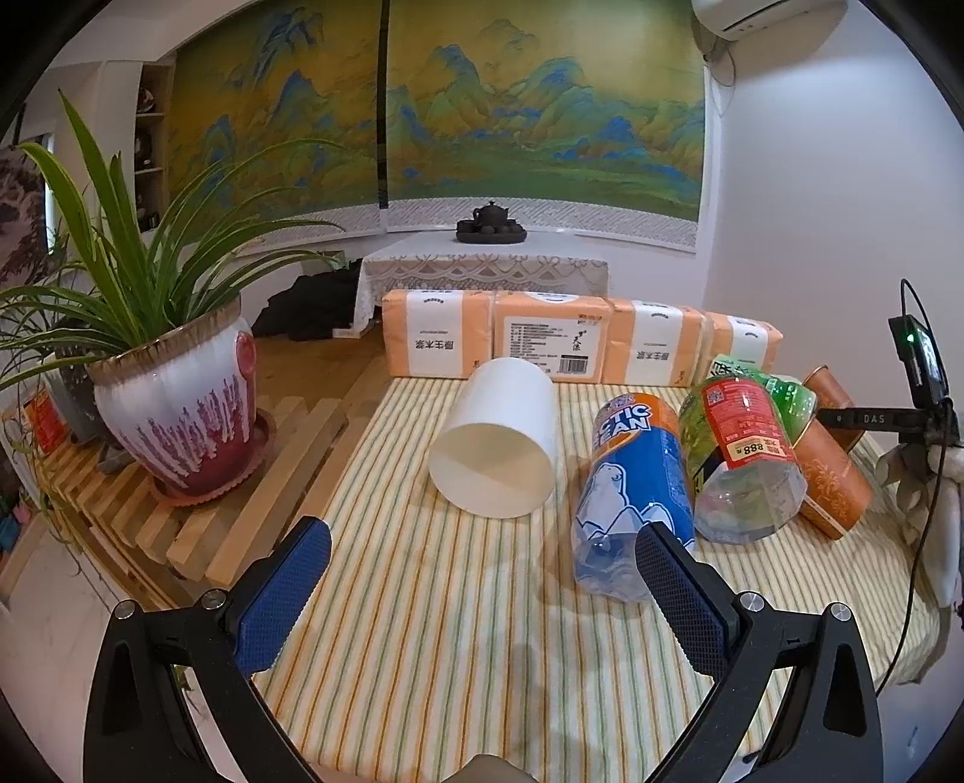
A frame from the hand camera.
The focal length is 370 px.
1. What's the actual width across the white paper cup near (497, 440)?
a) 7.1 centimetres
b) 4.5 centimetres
a)
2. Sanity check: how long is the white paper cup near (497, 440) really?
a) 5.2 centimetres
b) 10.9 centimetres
b)
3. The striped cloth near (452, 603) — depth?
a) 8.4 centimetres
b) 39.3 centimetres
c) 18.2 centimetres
c)
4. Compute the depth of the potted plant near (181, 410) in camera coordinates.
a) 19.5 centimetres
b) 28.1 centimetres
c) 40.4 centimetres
a)
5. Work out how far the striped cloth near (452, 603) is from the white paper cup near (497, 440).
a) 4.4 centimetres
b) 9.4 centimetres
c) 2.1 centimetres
b)
